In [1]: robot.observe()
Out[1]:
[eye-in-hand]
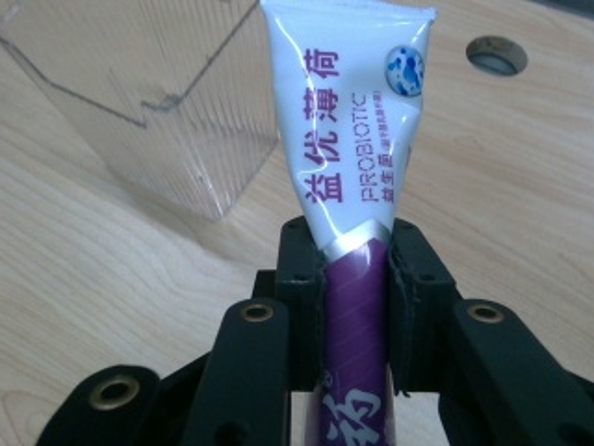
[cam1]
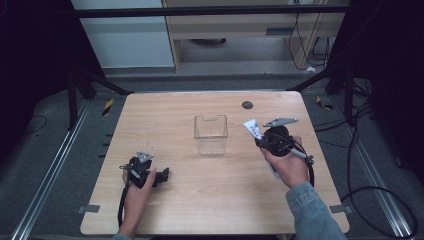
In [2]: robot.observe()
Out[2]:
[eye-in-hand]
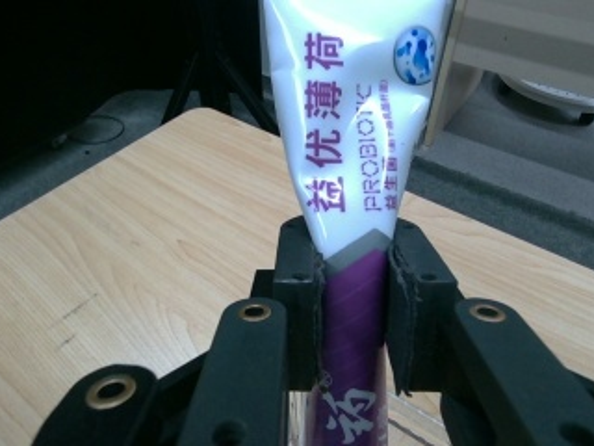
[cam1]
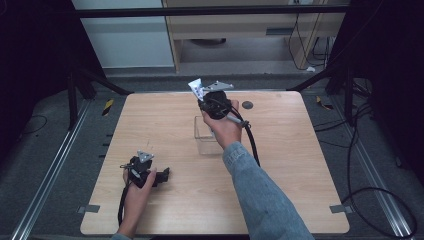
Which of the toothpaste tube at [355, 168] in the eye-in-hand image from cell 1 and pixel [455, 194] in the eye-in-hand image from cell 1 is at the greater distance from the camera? Pixel [455, 194] in the eye-in-hand image from cell 1.
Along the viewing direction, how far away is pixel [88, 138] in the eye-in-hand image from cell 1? About 24.6 cm.
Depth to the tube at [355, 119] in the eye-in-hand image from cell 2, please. About 8.2 cm.
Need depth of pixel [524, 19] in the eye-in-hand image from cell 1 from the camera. About 34.4 cm.
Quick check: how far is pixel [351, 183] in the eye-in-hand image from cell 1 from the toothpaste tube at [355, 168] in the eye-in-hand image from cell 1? About 0.3 cm.
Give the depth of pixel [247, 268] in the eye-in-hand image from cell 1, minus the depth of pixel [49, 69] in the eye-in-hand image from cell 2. -98.1 cm.
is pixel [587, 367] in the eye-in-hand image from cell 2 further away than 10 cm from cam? Yes.
